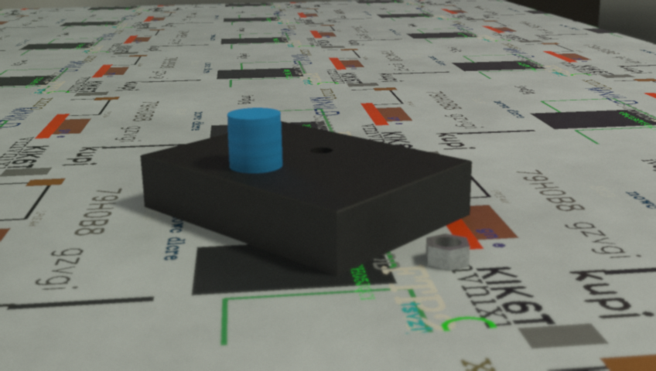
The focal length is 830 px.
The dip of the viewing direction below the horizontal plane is 18 deg.
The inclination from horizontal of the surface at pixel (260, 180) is 0 deg.
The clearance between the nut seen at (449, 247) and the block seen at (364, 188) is 1 cm.
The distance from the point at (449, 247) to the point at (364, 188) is 3 cm.
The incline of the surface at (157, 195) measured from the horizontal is 90 deg.
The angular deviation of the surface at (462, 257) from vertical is 0 deg.
